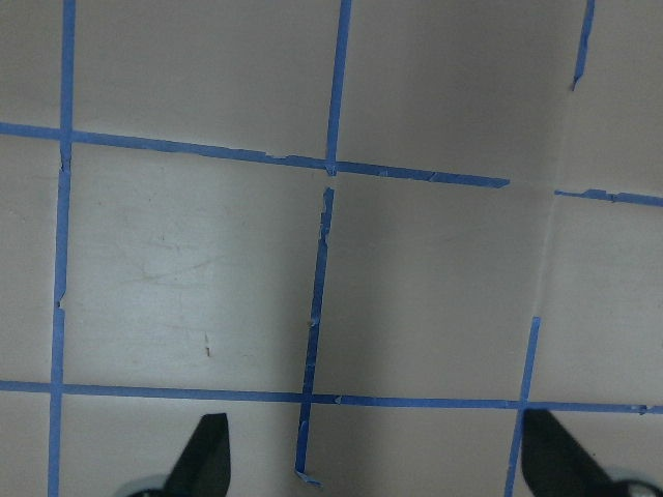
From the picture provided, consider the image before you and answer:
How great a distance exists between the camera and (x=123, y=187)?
44.5 centimetres

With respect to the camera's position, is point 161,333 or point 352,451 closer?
point 161,333

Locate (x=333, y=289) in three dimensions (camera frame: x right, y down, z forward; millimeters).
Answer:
(-1, 39, 487)

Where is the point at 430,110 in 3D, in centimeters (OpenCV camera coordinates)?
(9.5, -13.9, 47.5)

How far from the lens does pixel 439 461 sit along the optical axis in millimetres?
533

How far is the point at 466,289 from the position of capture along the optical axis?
508 millimetres

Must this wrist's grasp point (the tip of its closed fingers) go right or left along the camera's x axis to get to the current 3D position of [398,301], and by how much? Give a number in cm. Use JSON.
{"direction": "right", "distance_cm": 5.4}

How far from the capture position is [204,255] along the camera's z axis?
0.464 meters

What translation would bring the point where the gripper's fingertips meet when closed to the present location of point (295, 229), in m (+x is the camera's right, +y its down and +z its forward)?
(-0.050, -0.078, 0.313)

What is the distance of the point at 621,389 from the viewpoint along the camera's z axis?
0.554 meters

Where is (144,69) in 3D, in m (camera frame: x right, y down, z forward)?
(-0.171, -0.163, 0.433)

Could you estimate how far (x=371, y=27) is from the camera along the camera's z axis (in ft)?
1.493

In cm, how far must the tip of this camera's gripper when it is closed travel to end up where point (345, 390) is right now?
35.6

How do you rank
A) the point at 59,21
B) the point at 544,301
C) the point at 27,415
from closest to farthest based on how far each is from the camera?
the point at 59,21, the point at 27,415, the point at 544,301

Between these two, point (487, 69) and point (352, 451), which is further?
point (352, 451)

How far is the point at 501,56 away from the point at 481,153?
97 millimetres

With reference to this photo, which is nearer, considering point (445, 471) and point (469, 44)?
point (469, 44)

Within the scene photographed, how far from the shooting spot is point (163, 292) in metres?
0.464

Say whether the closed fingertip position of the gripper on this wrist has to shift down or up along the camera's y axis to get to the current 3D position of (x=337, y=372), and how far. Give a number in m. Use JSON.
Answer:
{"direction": "down", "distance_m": 0.070}

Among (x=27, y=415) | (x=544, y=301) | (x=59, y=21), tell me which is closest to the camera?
(x=59, y=21)

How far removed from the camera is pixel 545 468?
0.425 feet

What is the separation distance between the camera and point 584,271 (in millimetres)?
525

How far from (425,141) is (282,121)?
0.142m

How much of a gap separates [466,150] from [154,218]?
31.3 centimetres

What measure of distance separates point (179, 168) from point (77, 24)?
149 millimetres

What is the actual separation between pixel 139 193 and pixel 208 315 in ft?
0.438

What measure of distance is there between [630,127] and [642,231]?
4.48 inches
